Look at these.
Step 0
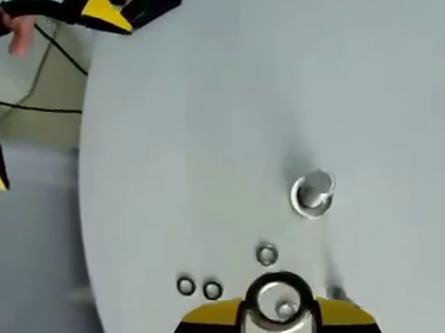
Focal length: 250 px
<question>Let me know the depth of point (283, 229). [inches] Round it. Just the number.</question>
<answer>8</answer>
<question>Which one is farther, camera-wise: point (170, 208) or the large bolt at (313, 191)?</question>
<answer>point (170, 208)</answer>
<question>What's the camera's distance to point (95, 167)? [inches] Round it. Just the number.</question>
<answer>11</answer>
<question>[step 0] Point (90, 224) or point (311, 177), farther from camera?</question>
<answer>point (90, 224)</answer>
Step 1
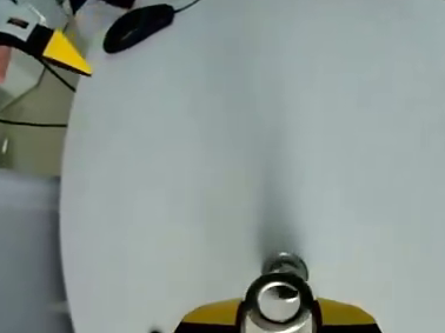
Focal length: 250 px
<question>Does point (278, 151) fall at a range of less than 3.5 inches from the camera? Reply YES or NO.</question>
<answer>NO</answer>
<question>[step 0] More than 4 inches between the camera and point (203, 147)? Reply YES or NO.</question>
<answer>YES</answer>
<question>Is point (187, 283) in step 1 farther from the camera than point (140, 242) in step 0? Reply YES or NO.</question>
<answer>NO</answer>
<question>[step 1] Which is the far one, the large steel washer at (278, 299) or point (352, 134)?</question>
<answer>point (352, 134)</answer>
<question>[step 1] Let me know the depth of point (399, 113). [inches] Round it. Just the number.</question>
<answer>8</answer>
